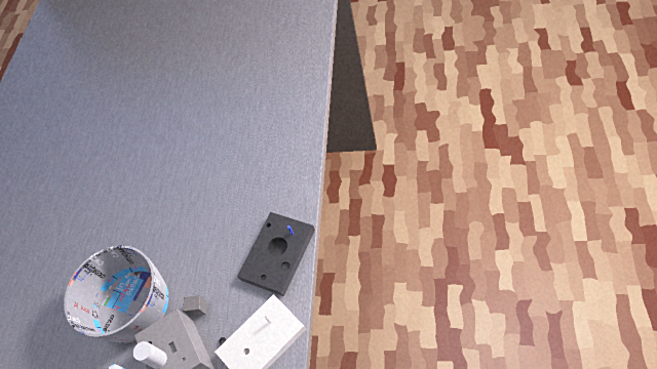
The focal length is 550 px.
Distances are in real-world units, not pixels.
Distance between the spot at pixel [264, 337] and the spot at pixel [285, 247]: 0.18 m
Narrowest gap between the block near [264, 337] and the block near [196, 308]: 0.08 m
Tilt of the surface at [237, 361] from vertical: 90°
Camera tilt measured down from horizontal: 57°
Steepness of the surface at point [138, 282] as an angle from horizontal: 0°
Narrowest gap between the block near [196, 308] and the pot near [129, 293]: 0.04 m
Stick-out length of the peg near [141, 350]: 0.06 m
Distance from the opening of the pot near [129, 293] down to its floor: 0.09 m
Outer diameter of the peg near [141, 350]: 0.03 m
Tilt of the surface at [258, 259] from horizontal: 0°
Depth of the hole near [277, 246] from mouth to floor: 0.02 m
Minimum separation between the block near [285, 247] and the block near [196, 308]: 0.07 m
